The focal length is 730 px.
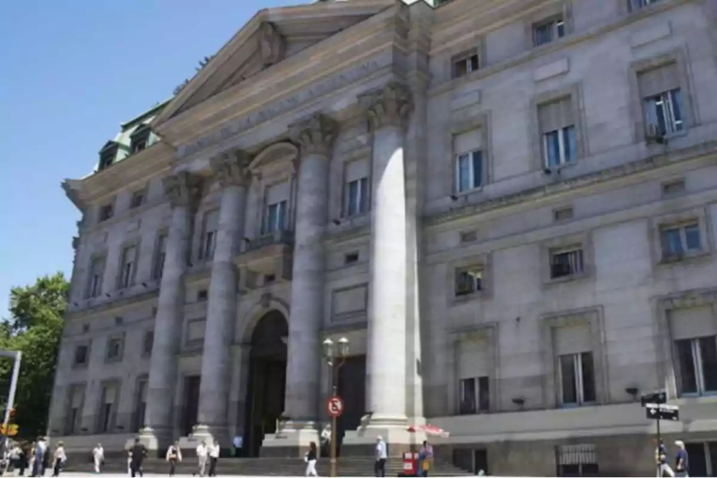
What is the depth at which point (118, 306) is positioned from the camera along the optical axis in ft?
147

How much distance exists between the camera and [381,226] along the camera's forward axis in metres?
29.4

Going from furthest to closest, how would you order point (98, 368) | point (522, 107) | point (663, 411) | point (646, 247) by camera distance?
point (98, 368)
point (522, 107)
point (646, 247)
point (663, 411)

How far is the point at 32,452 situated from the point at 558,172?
28.6 m

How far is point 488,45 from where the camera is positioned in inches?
1216

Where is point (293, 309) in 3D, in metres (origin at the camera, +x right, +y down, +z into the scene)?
(-2.85, 3.09, 31.92)

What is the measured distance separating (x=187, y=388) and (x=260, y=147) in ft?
43.1

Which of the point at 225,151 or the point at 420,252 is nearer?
the point at 420,252

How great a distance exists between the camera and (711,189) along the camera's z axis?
74.9ft

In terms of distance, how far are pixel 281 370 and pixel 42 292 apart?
39641 mm

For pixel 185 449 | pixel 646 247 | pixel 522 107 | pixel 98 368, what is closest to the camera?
pixel 646 247

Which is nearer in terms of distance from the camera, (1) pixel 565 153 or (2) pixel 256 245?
(1) pixel 565 153

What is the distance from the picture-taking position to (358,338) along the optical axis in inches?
1193

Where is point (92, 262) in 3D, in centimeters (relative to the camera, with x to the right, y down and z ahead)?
(-1824, 162, 4984)

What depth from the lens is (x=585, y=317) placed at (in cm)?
2467

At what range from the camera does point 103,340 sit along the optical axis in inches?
1793

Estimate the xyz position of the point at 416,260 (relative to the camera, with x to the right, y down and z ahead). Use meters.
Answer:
(2.36, 0.87, 29.73)

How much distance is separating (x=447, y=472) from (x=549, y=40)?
1731cm

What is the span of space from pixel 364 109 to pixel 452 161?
16.0ft

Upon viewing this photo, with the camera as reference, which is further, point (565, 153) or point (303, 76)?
point (303, 76)

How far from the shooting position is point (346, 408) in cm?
3047

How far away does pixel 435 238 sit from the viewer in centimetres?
3000

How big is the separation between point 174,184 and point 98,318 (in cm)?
1155
